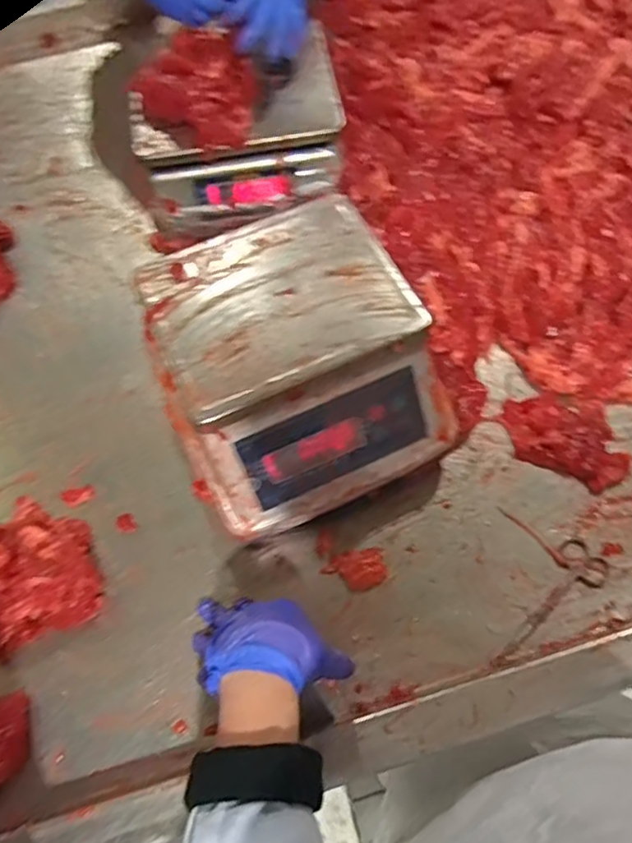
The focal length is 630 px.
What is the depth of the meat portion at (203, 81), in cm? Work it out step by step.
Edges: (131, 89), (259, 89)
True span across the view ≈ 13.8 cm
Span in the image = 259 - 131 = 128 px
Distance from the camera = focal length × true span / span in the image = 630 × 13.8 / 128 = 67.9 cm
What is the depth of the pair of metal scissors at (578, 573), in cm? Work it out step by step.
Edges: (491, 662), (609, 567)
True span across the view ≈ 13.2 cm
Span in the image = √((609 - 491)² + (662 - 567)²) = 151 px
Distance from the camera = focal length × true span / span in the image = 630 × 13.2 / 151 = 55.1 cm
